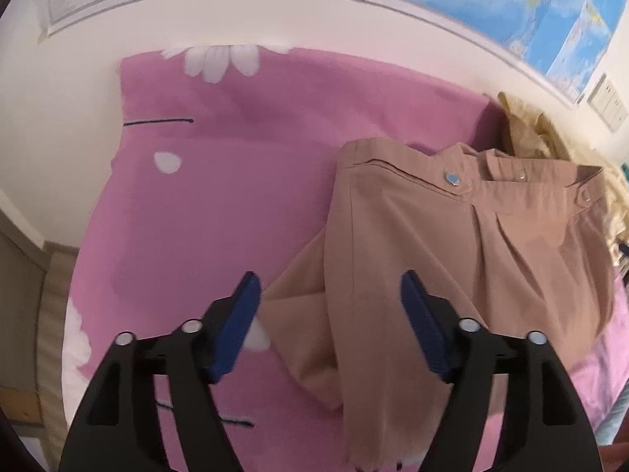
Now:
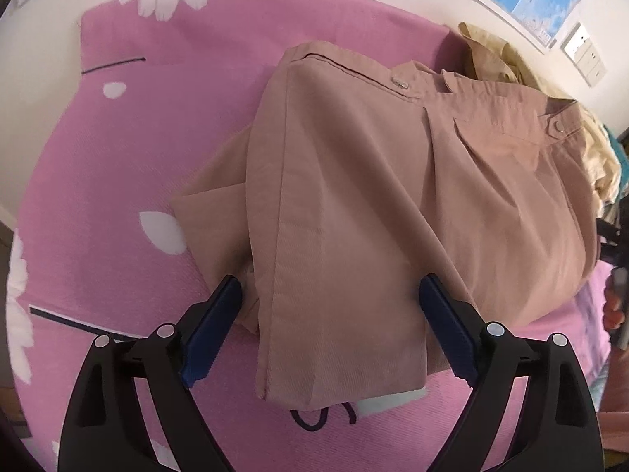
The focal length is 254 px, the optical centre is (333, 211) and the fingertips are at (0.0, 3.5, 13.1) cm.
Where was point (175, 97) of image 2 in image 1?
[238, 183]
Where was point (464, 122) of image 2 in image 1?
[505, 215]
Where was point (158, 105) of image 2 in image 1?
[221, 190]
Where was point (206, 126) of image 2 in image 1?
[276, 223]
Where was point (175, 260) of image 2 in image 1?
[261, 356]
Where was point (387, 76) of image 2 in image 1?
[441, 175]
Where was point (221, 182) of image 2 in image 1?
[301, 289]
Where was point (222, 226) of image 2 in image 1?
[307, 330]
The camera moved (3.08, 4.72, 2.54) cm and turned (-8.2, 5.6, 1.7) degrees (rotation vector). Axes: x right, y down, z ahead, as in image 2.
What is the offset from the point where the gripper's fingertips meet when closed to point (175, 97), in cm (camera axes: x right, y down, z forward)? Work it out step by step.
Match in image 1: (238, 183)
Lens distortion: too large to triangulate
Depth ≈ 17.0 cm
Right of the camera ≈ -13.5 cm
Down from the camera ≈ -9.7 cm
Offset = (right, down, depth) - fingertips = (-13.5, -9.7, 17.0) - (0.0, 3.5, 13.1) = (-13.5, -13.2, 3.9) cm
Would the fingertips close on that exact spot? no
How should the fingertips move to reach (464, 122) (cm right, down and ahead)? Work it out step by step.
Match in image 1: (505, 215)
Lens distortion: too large to triangulate
Depth ≈ 18.3 cm
Right of the camera ≈ 11.0 cm
Down from the camera ≈ -7.5 cm
Offset = (right, down, depth) - fingertips = (11.0, -7.5, 18.3) - (0.0, 3.5, 13.1) = (11.0, -11.0, 5.2) cm
Would the fingertips close on that exact spot? no
